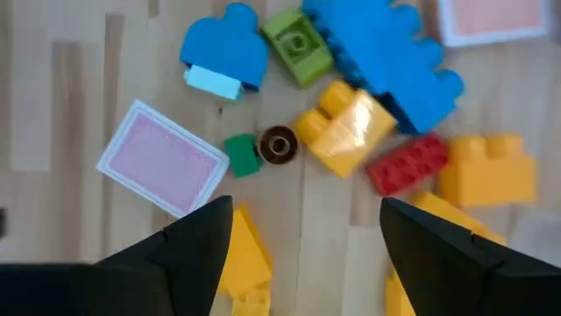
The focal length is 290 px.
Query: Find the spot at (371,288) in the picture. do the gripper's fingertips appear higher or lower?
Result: Higher
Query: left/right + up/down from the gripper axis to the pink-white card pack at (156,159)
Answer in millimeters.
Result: Left: 113 mm, then down: 26 mm
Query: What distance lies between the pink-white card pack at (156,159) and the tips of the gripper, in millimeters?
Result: Approximately 168 mm
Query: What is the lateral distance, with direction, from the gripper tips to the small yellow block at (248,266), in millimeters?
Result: Left: 37 mm
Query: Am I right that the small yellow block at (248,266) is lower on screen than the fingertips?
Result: Yes
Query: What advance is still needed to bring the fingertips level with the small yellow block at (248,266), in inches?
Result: Approximately 3.4 in
